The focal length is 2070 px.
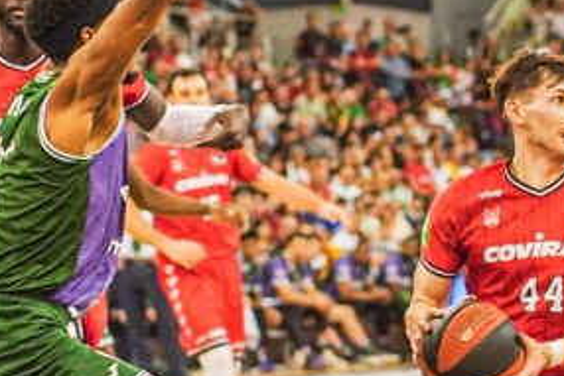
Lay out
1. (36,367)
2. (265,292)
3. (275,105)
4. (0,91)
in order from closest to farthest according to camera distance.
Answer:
(36,367), (0,91), (265,292), (275,105)

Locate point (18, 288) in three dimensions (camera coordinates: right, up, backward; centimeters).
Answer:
(-80, -31, -638)

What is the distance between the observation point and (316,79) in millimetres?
25922

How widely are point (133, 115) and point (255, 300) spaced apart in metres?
13.2

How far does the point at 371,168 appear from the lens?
24029 mm

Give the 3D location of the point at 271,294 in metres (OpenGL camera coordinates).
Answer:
(-0.11, -1.09, -21.29)

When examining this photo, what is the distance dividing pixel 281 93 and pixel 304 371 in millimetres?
5376

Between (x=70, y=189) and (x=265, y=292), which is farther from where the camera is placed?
(x=265, y=292)

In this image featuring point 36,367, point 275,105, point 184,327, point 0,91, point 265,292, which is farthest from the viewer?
point 275,105

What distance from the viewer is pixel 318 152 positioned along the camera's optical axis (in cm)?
2417

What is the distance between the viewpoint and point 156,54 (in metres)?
24.5

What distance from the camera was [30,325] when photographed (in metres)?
6.29

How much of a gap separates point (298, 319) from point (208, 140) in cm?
1371

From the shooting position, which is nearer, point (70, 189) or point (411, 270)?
point (70, 189)

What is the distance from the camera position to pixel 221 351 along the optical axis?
11.3m

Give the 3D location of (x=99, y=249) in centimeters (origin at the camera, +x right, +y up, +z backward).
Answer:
(-56, -19, -649)

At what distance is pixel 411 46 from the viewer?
1131 inches

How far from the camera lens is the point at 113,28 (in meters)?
6.03

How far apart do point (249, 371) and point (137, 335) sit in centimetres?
475

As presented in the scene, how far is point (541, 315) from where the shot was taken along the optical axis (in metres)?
6.80

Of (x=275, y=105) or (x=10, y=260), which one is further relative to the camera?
(x=275, y=105)

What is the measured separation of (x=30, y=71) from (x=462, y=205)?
2058 mm

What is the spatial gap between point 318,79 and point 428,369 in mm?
19982
